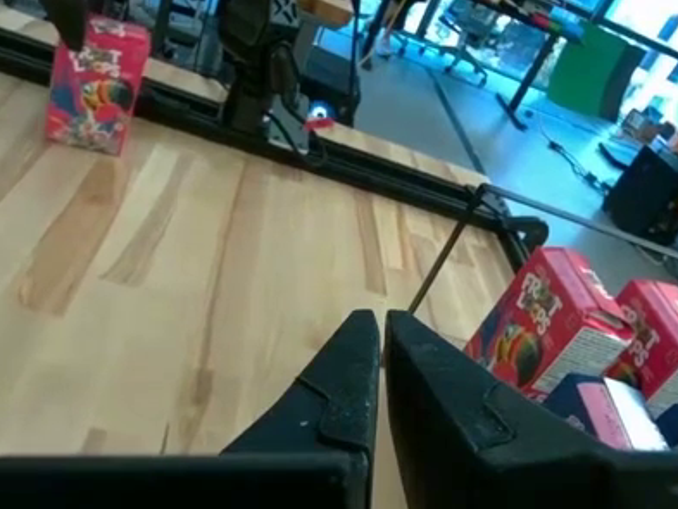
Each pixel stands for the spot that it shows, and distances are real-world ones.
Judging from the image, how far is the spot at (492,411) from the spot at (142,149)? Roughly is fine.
595 mm
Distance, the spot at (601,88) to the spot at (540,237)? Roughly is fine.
4249 mm
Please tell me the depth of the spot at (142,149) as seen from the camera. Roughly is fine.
600 mm
